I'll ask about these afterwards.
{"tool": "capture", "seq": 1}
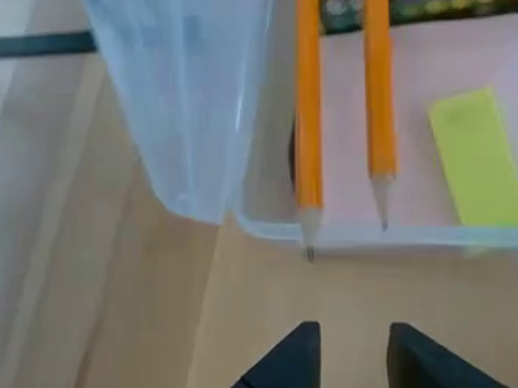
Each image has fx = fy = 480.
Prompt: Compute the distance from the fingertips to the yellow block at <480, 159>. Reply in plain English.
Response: 81 millimetres in a straight line.

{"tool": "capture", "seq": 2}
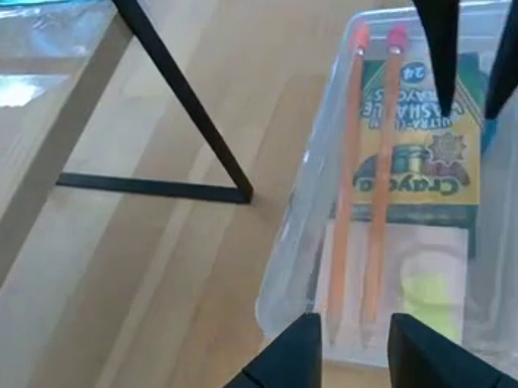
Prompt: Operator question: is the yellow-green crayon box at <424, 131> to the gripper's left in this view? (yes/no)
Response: no

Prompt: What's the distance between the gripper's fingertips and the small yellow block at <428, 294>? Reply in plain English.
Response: Roughly 141 millimetres.

